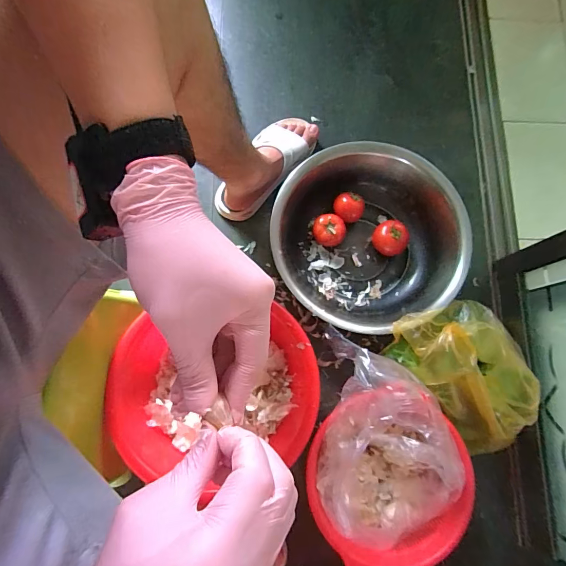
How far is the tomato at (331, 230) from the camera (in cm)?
76.0
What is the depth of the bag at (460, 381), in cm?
62.8
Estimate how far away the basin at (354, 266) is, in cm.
73.8
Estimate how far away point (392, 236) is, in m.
0.729
